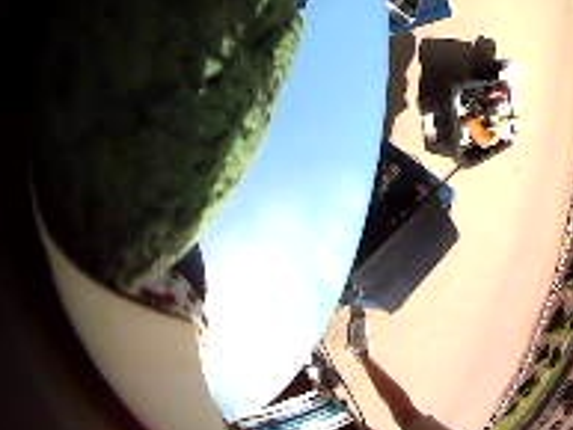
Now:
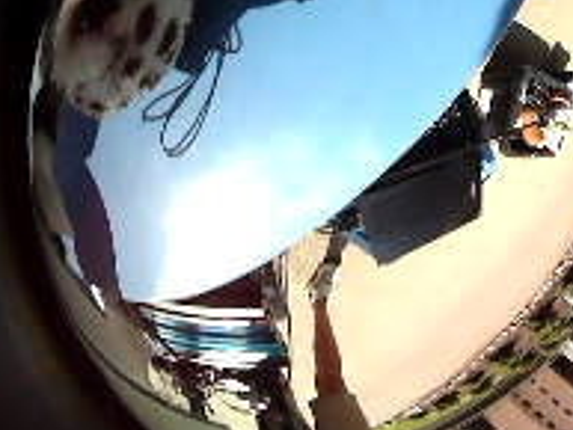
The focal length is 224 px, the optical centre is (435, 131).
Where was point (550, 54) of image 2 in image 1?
[475, 52]
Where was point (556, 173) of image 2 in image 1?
[525, 150]
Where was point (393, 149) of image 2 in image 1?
[337, 286]
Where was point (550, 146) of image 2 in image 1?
[505, 137]
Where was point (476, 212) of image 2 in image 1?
[455, 234]
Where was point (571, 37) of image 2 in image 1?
[493, 18]
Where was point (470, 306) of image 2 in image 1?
[503, 296]
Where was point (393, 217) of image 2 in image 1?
[388, 271]
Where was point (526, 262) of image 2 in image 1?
[536, 234]
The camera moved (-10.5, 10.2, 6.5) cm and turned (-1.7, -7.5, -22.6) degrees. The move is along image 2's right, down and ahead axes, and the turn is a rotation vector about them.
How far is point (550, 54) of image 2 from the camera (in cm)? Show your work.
Match in image 1: (475, 52)
Lens distortion: too large to triangulate
Depth by eye ≈ 140.1 cm
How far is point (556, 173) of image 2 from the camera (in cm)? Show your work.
Match in image 1: (525, 150)
Lens distortion: too large to triangulate
Depth by eye ≈ 198.3 cm
